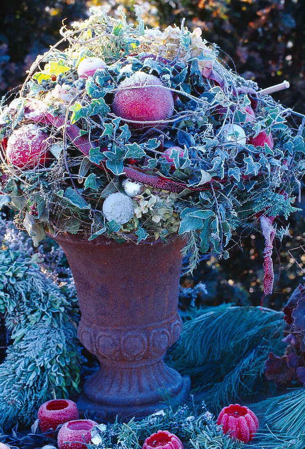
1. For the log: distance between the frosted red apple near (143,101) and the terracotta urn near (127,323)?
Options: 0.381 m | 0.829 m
0.381 m
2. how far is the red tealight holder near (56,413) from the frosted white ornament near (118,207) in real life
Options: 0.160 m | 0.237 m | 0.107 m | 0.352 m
0.352 m
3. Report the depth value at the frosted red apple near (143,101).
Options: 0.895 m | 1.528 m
0.895 m
